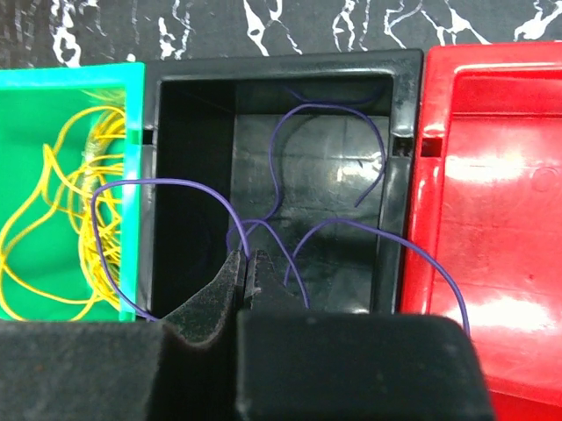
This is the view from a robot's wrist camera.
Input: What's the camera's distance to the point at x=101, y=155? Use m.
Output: 0.267 m
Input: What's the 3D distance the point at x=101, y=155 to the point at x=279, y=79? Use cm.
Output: 17.0 cm
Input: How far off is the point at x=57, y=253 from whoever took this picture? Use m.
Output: 0.262 m
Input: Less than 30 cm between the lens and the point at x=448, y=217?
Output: yep
